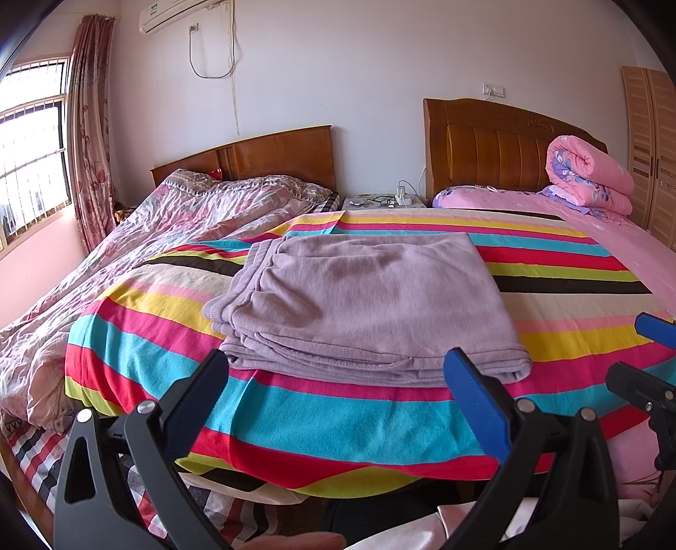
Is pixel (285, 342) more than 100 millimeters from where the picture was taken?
yep

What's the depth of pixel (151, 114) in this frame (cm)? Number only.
143.5

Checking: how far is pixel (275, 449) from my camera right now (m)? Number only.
0.185

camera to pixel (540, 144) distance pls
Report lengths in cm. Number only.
123.5

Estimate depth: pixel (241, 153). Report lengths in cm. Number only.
161.0

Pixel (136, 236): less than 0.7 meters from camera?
nope

